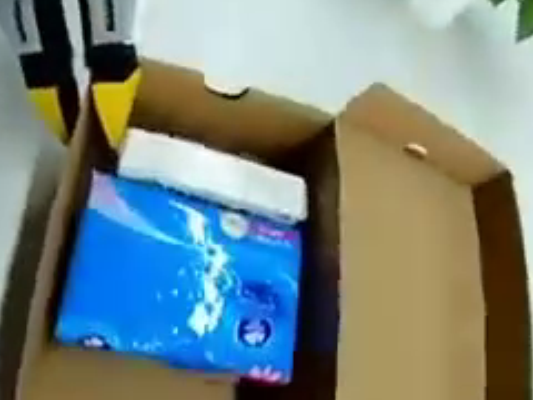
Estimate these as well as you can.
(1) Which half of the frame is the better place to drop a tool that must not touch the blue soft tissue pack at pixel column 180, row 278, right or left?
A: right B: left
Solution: A
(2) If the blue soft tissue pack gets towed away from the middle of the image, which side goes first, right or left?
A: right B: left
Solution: B
